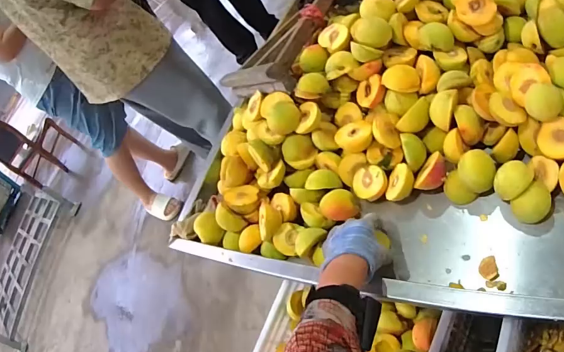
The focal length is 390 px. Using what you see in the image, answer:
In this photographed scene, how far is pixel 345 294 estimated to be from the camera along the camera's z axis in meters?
0.410

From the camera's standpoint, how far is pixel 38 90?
127.1 centimetres

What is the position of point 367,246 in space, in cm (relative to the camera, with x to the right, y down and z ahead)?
(10.8, 9.0, 47.7)

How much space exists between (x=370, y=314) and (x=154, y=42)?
896 millimetres

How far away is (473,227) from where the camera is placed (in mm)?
487

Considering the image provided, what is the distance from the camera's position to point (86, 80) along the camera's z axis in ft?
3.282

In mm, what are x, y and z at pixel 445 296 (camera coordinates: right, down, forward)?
(193, 145, 419)

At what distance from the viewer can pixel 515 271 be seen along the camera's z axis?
419 mm

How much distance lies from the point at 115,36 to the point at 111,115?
1.972 feet

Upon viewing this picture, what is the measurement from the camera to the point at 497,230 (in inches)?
18.20

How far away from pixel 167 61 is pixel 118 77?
0.588 feet

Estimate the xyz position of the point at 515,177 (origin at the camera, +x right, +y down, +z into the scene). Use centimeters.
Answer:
(29.8, 0.0, 43.5)

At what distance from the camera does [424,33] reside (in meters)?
0.593

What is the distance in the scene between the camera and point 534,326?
636 mm

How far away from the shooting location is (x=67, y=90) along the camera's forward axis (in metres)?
1.283
